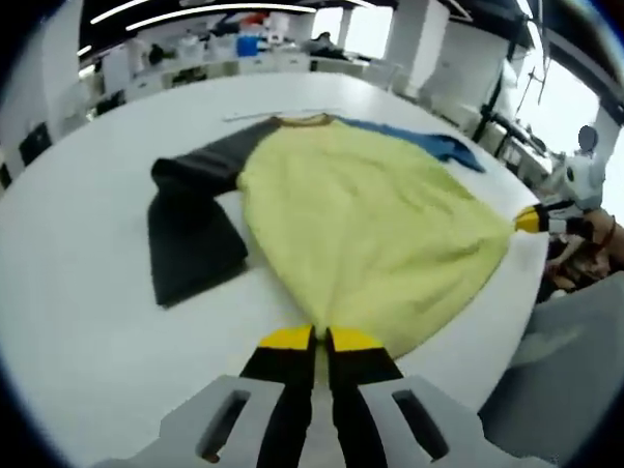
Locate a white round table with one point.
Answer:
(72, 300)

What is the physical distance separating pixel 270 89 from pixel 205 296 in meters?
0.64

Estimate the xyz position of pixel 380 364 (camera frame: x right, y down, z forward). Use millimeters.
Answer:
(27, 52, 73)

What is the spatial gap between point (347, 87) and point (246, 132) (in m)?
0.59

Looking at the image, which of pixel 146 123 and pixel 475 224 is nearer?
pixel 475 224

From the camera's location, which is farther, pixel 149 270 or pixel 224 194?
pixel 224 194

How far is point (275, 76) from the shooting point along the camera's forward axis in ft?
2.44

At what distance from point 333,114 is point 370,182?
276mm

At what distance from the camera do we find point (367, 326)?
137 millimetres

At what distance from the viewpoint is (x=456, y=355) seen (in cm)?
13.6

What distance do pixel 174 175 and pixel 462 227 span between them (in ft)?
1.09

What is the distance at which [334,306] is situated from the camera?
0.14 metres

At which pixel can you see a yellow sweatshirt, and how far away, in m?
[377,223], 0.218 m

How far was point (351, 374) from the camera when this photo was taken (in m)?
0.07

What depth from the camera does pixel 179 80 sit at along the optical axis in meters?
2.94

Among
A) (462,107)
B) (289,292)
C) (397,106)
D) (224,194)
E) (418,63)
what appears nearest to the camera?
(289,292)

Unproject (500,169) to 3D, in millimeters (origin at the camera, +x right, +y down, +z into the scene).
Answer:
(555, -193, 454)

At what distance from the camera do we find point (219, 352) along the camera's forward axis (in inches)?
5.02

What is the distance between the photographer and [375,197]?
248 millimetres
